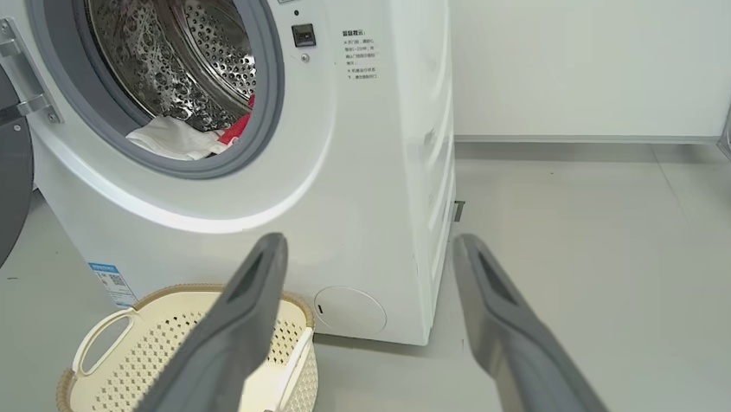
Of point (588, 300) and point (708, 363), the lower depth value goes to point (708, 363).
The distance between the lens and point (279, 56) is 0.47 m.
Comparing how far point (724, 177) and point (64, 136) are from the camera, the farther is point (724, 177).
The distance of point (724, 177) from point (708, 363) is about 0.59 m.
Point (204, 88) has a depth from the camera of 0.73 m.
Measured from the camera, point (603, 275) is 0.77 m away.
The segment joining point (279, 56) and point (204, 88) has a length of 0.32 m.
